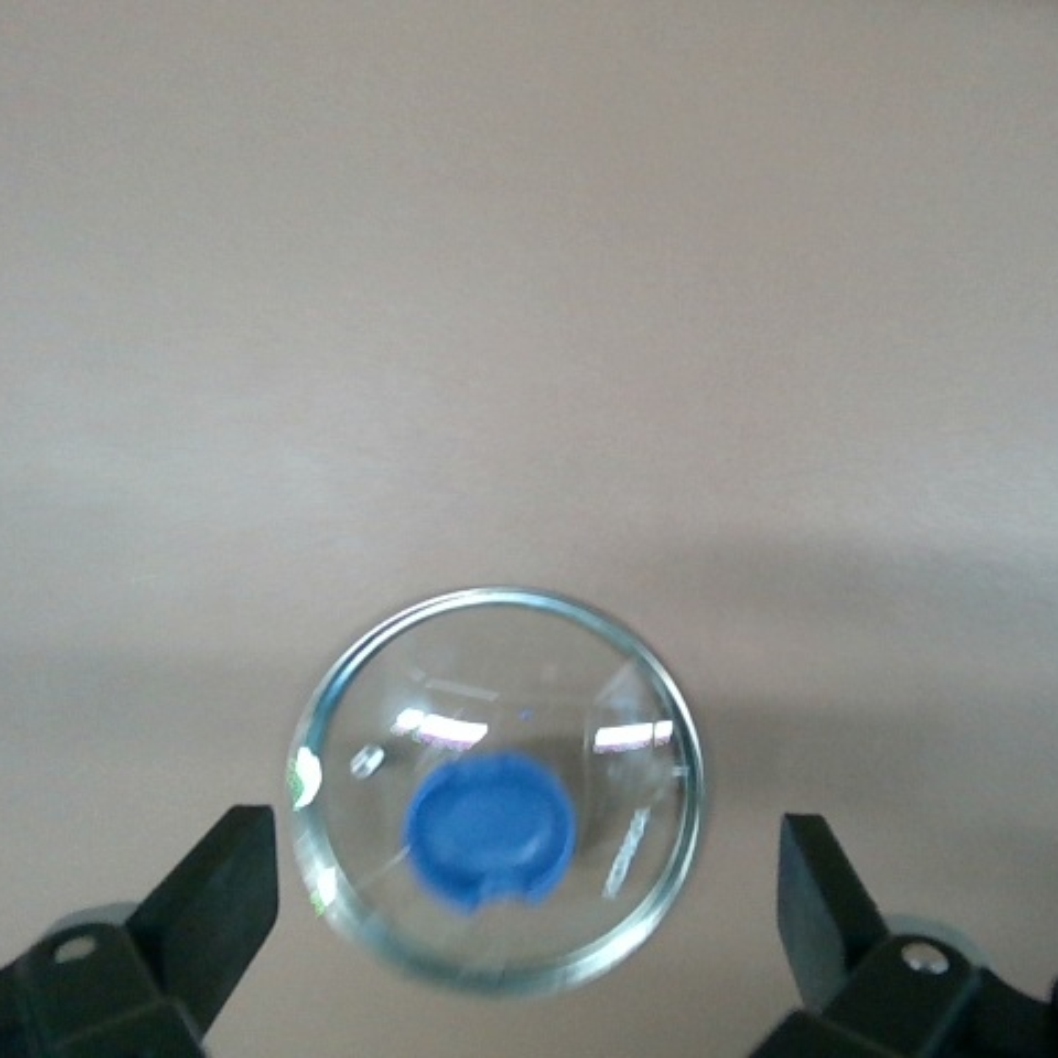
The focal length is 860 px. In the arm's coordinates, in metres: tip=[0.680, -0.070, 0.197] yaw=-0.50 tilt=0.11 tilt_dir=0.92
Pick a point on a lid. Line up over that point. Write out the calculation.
Lid: at (494, 781)
Going straight down, the gripper lands at: (551, 698)
Error right in the image ≈ -0.020 m
Error up in the image ≈ -0.022 m
Image right, in the arm's axes = (cos(yaw), sin(yaw)) = (cos(-0.50), sin(-0.50)) = (0.878, -0.479)
Image up, in the arm's axes = (-sin(yaw), cos(yaw)) = (0.479, 0.878)
Move = error right × image right + error up × image up = -0.020 × (0.878, -0.479) + (-0.022) × (0.479, 0.878) = (-0.028, -0.010) m
Target = tip + move = (0.680, -0.070) + (-0.028, -0.010) = (0.652, -0.080) m
Distance to move = √((-0.028)² + (-0.010)²) = 0.030 m
Lined up to begin with (within 0.02 m)? 0.030 ≥ 0.02, so no
